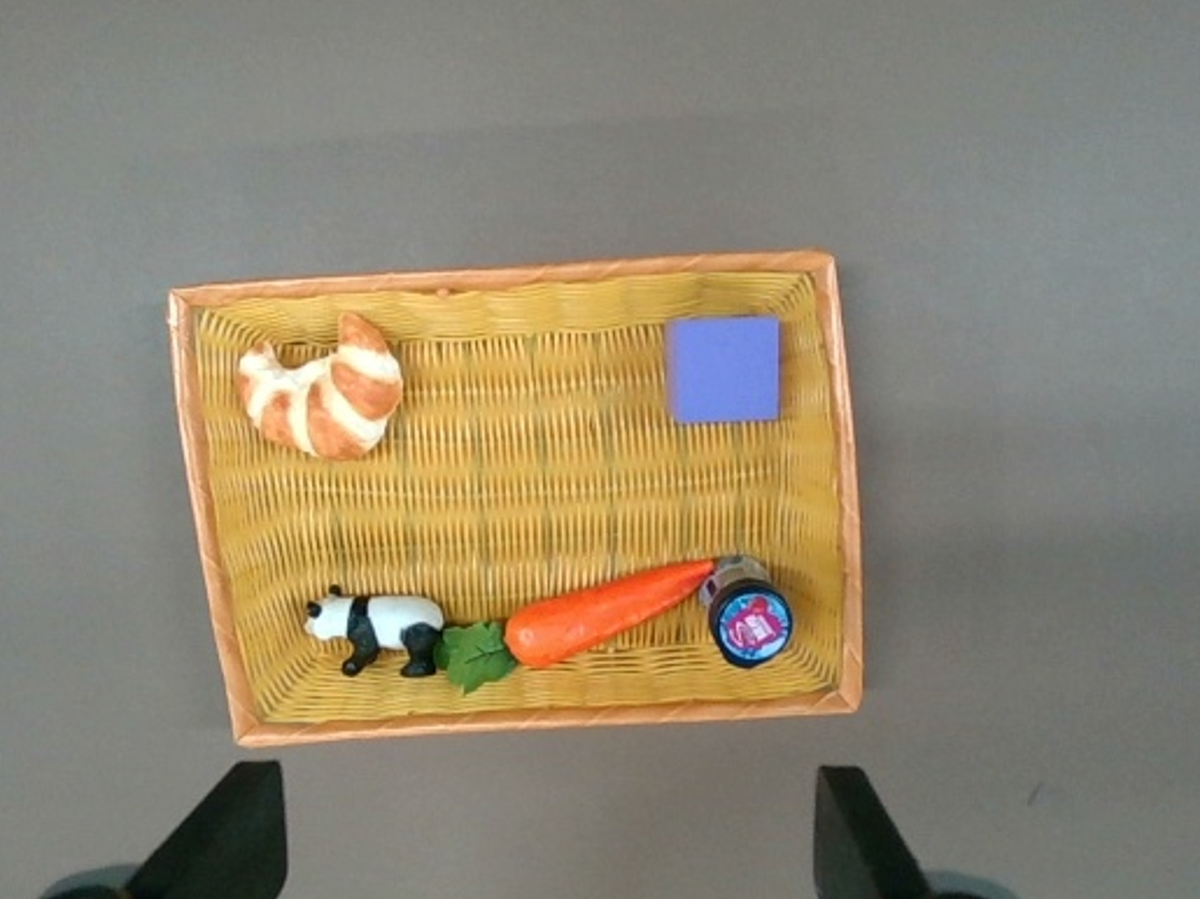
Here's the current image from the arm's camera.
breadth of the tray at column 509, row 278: 28 centimetres
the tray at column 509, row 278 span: 40 centimetres
